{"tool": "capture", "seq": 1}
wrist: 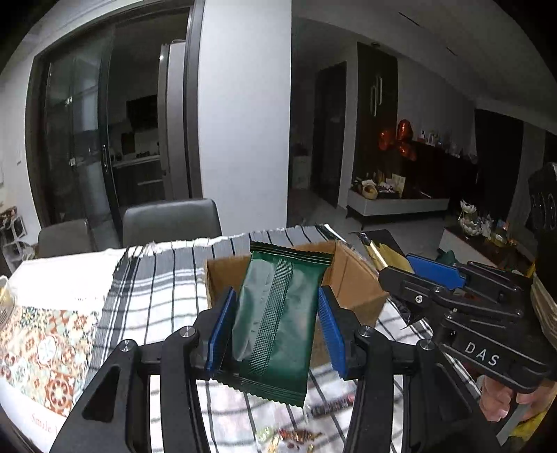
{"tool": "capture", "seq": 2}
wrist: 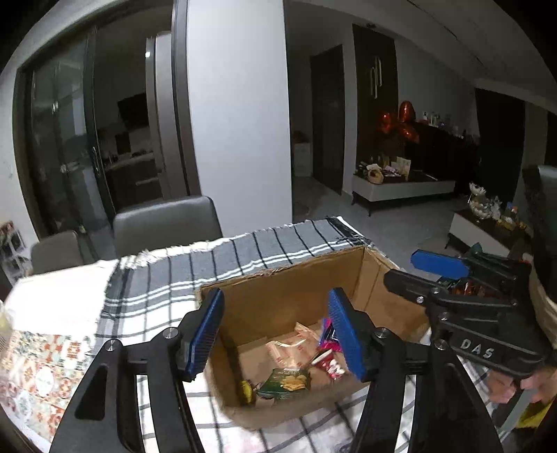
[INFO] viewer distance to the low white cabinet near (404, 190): 2.2 m
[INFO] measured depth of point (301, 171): 3.5 m
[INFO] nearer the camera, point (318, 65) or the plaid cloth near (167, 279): the plaid cloth near (167, 279)
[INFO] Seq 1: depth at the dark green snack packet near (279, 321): 0.1 m
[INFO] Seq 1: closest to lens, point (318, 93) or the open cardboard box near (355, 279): the open cardboard box near (355, 279)
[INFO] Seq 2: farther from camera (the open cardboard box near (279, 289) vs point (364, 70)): point (364, 70)
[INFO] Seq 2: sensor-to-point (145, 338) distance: 0.3 m
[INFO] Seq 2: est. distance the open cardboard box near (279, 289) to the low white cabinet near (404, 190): 2.5 m
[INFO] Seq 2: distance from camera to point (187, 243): 0.6 m
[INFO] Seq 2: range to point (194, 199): 0.6 m
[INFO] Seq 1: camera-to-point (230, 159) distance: 1.3 m
